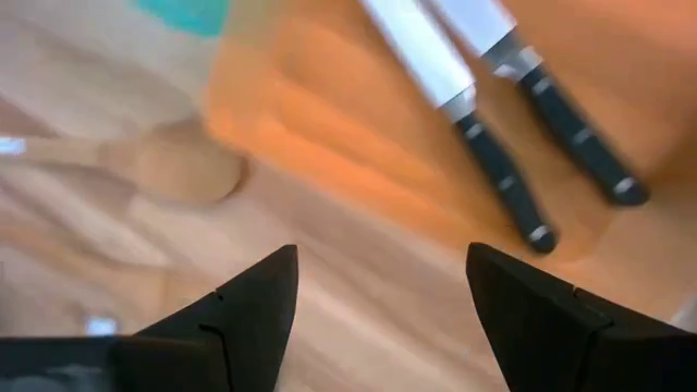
[request] Name the side of the black handle at (618, 183) where the utensil handle at (33, 150) isn't, right or left.
[reply] right
[request] If a point cloud filter discards everything beyond a cutoff distance, which of the utensil handle at (33, 150) or the black handle at (618, 183) could survive while the other is cut?
[reply] the black handle
[request] If you moved straight from the lens to each object at the same pace, which trip, to the utensil handle at (33, 150) or the black handle at (618, 183), would be slower?
[reply] the utensil handle
[request] If the utensil handle at (33, 150) is pushed straight away from the black handle at (618, 183), which way does the utensil handle at (33, 150) slide in the image, left or right?
[reply] left
